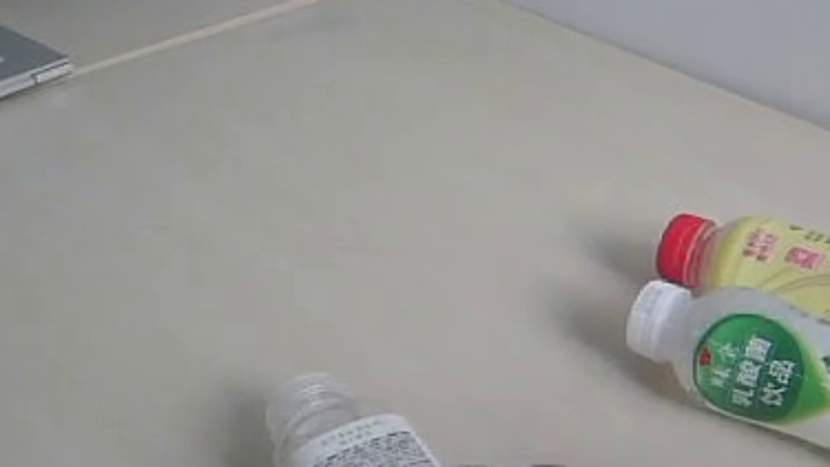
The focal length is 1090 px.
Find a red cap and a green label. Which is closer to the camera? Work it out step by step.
Red cap: at (676, 260), depth ≈ 62.6 cm
Green label: at (755, 370), depth ≈ 52.1 cm
Depths: 52.1 < 62.6
Answer: green label
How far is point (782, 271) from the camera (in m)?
0.580
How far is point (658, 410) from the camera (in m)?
0.570
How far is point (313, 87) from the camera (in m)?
0.899
